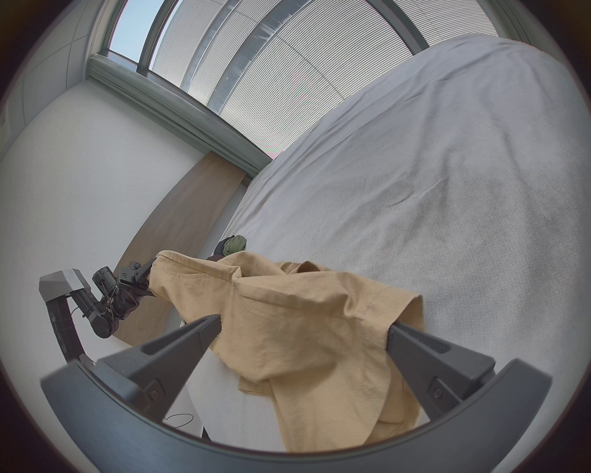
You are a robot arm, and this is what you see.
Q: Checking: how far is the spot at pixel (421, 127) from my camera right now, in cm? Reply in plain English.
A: Measured from the camera, the spot at pixel (421, 127) is 19.0 centimeters away.
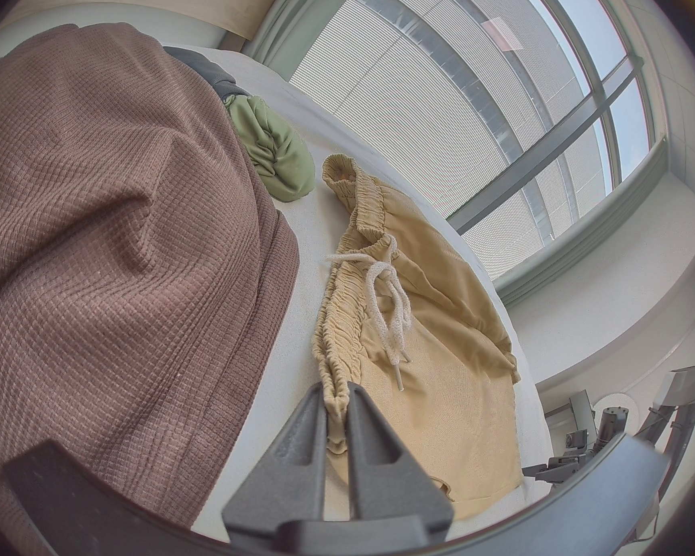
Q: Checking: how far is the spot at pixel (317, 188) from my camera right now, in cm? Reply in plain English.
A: Measured from the camera, the spot at pixel (317, 188) is 23.2 centimeters away.
